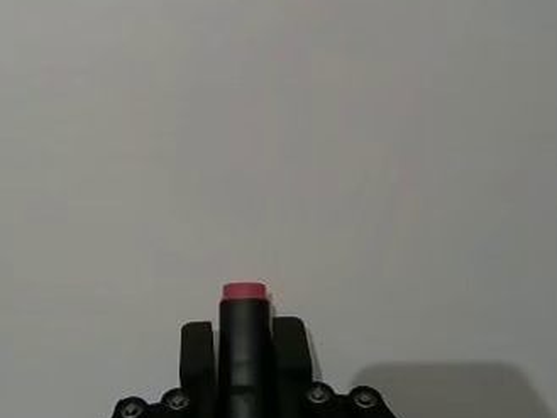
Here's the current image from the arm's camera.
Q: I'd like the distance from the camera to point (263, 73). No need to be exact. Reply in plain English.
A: That's 22 cm.
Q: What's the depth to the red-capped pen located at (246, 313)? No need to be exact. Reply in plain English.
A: About 17 cm.
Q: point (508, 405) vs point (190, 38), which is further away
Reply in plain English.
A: Point (190, 38) is the farther one.
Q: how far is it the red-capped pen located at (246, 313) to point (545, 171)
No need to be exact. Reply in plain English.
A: Looks like 10 cm.
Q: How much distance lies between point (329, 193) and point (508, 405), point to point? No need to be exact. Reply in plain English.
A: My estimate is 8 cm.
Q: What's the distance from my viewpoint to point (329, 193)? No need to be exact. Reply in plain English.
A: Depth: 21 cm.
